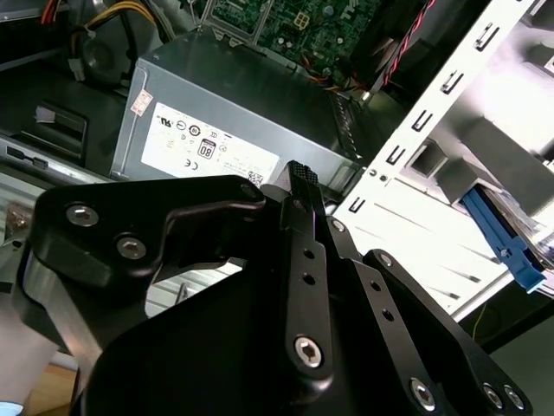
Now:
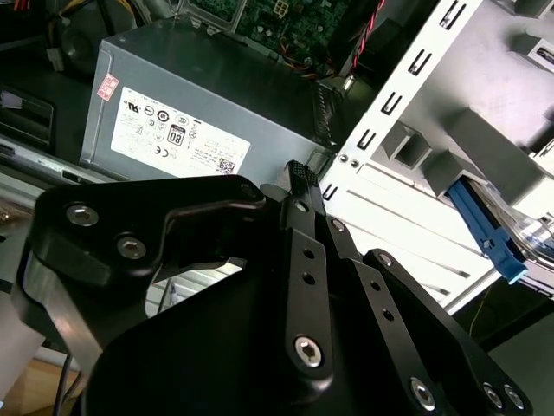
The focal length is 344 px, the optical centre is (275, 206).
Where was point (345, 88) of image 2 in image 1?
[364, 99]
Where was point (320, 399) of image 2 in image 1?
on the gripper
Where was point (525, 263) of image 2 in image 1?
[543, 273]
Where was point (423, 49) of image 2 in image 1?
[456, 70]
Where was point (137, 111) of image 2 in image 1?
[169, 125]
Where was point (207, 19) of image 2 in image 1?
[229, 31]
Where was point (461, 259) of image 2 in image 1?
[472, 264]
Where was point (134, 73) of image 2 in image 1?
[168, 89]
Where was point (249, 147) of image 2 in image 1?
[278, 161]
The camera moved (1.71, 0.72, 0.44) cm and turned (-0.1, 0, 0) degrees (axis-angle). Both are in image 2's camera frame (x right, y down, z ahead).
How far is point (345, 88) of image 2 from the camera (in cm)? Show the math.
Same point in image 1: (364, 99)
Lens distortion: small
Corrected for the turn = (364, 99) rotated by (0.1, 0, 0) degrees = (364, 98)
Disparity in x = 364 - 345 = 19 px
Pixels from centre = 364 - 275 = 89 px
Depth = (focal length * move right - pixels from centre * move ahead) / disparity = (344 * 1.71 - 89 * 0.44) / 19 = (588.24 - 39.16) / 19 = 549.08 / 19 = 28.9 cm
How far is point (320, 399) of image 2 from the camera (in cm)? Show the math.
Same point in image 1: it moves with the camera, so can't triangulate
Estimated depth ~ 6.4 cm
